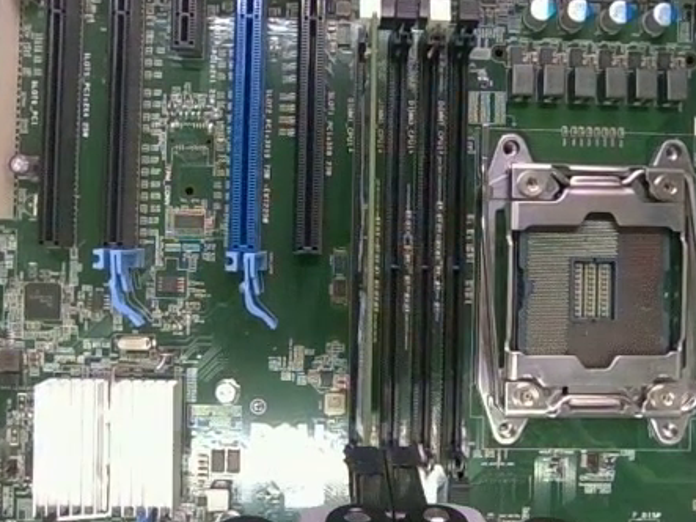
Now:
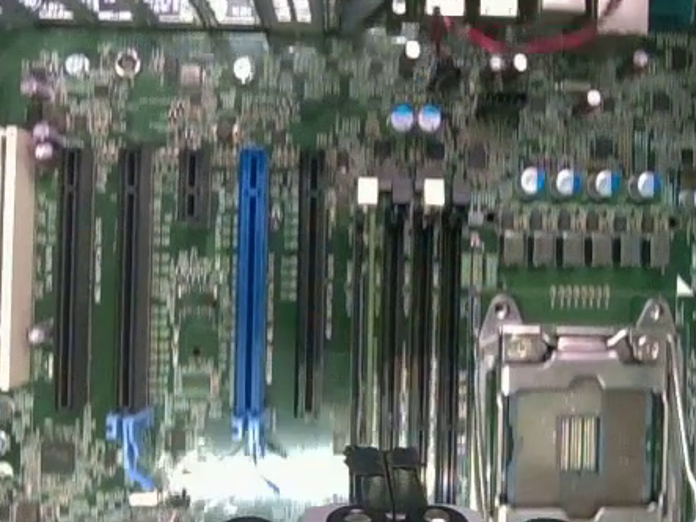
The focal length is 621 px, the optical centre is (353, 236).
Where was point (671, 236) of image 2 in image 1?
[688, 73]
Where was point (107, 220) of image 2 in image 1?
[96, 53]
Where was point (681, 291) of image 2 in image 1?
out of view
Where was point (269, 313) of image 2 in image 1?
[266, 150]
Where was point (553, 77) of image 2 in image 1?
out of view
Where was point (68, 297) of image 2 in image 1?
[54, 126]
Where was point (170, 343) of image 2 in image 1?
[162, 181]
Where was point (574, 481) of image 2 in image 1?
[588, 328]
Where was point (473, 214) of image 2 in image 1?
[480, 49]
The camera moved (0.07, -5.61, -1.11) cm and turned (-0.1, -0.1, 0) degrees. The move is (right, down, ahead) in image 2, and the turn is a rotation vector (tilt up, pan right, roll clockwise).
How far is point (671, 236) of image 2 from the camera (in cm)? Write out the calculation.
Same point in image 1: (688, 73)
Lens distortion: small
Corrected for the turn = (688, 73) rotated by (0.1, 0.1, 0) degrees = (690, 72)
Shift in y = 72 - 236 = -164 px
Pixels from centre = 72 - 236 = -164 px
Depth = (focal length · move down - pixels from centre · move ahead) / shift = (621 · (-5.61) - (-164) · (-1.11)) / (-164) = (-3483.81 - 182.04) / (-164) = -3665.85 / (-164) = 22.4 cm
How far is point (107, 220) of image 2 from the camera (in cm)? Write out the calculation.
Same point in image 1: (96, 53)
Lens distortion: small
Corrected for the turn = (96, 53) rotated by (0.1, 0.1, 0) degrees = (97, 52)
Shift in y = 52 - 220 = -168 px
Pixels from centre = 52 - 236 = -184 px
Depth = (focal length · move down - pixels from centre · move ahead) / shift = (621 · (-5.61) - (-184) · (-1.11)) / (-168) = (-3483.81 - 204.24) / (-168) = -3688.05 / (-168) = 22.0 cm
